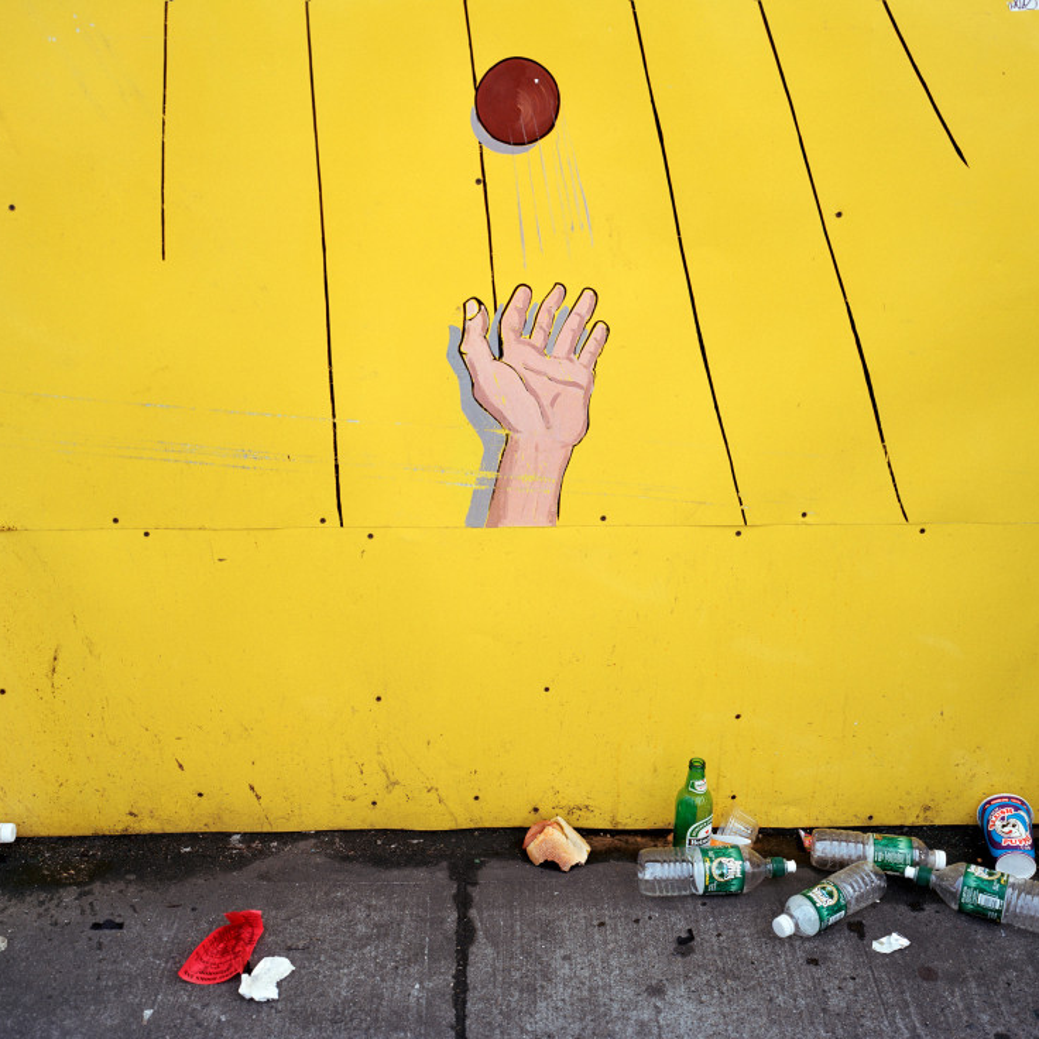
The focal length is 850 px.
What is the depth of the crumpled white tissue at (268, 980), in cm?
203.9
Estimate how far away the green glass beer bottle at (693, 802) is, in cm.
241.0
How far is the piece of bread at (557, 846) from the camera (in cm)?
241.0
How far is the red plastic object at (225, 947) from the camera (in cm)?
211.5
